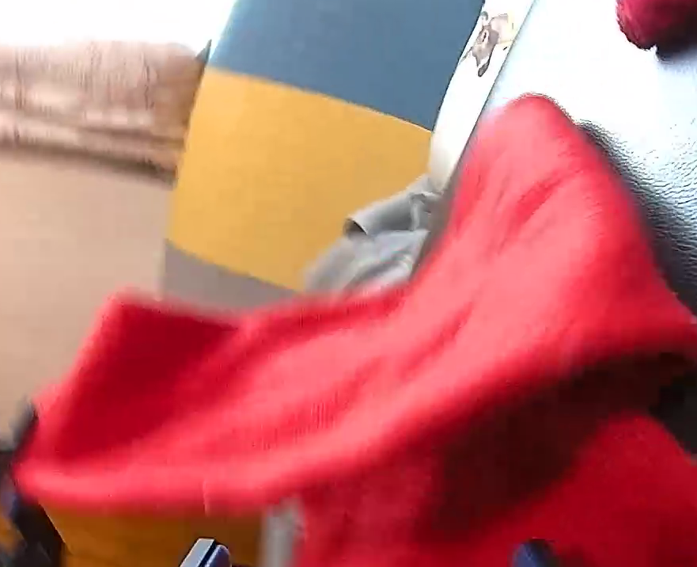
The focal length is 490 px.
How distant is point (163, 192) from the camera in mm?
1155

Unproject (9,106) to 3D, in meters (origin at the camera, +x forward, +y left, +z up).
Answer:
(0.916, 0.806, 0.493)

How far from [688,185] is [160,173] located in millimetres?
1189

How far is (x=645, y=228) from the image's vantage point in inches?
5.74

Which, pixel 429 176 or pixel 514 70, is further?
pixel 429 176

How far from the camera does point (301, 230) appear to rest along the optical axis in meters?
0.91

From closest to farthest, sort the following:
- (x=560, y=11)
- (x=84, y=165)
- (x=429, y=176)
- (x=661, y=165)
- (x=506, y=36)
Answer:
(x=661, y=165) < (x=560, y=11) < (x=506, y=36) < (x=429, y=176) < (x=84, y=165)

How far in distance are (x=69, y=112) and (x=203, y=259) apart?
50.3cm

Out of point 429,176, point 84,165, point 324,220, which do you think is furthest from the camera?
point 84,165

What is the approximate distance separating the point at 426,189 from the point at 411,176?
90mm

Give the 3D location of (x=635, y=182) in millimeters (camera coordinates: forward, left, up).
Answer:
(157, -105, 44)

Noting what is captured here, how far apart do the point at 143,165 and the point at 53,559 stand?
1081 millimetres

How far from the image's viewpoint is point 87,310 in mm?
1246

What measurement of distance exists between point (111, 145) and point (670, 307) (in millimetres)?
1139

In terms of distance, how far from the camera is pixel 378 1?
0.76m

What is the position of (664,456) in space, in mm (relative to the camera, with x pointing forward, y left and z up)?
(95, -78, -38)

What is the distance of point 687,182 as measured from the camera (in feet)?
0.43

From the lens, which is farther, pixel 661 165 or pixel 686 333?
pixel 661 165

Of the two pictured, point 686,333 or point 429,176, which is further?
point 429,176

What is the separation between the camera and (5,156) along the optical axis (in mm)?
1056

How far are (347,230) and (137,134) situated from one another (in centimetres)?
55.3

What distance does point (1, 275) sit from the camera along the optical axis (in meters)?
1.18

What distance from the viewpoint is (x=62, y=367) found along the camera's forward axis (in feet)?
4.25
